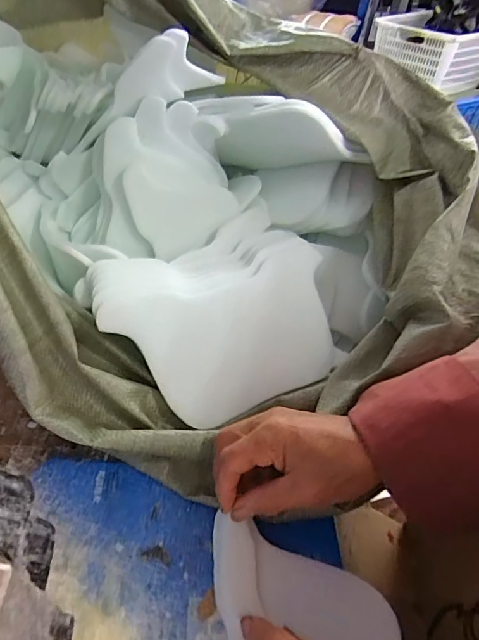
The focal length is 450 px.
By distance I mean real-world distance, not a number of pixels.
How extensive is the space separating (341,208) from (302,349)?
20.9 centimetres

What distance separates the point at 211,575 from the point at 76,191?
0.428 meters

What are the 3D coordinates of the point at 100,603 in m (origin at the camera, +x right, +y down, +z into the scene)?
(-0.108, 0.215, 0.347)

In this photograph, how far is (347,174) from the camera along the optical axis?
59.8cm

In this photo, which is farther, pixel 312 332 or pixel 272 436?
pixel 312 332

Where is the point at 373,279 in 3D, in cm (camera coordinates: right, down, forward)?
(14.9, -5.0, 54.5)

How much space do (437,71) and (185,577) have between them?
2011mm

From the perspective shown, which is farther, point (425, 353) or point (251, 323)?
point (251, 323)

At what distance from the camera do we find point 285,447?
342 mm

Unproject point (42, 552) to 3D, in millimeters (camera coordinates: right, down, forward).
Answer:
(-65, 75, 144)

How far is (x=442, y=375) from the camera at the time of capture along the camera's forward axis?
35.5 cm

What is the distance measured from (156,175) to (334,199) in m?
0.237

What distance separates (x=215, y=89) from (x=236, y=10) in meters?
0.096

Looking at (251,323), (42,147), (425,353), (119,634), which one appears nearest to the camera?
(119,634)

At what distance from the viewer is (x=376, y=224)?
57.7cm

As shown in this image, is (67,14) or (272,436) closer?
(272,436)

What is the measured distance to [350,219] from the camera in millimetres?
595

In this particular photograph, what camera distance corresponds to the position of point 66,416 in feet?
1.220

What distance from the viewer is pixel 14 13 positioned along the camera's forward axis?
528mm

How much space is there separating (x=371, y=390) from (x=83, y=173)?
409mm

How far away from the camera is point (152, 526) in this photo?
1.276 feet

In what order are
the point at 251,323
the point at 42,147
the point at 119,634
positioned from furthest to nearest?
the point at 42,147, the point at 251,323, the point at 119,634

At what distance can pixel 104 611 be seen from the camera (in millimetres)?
344
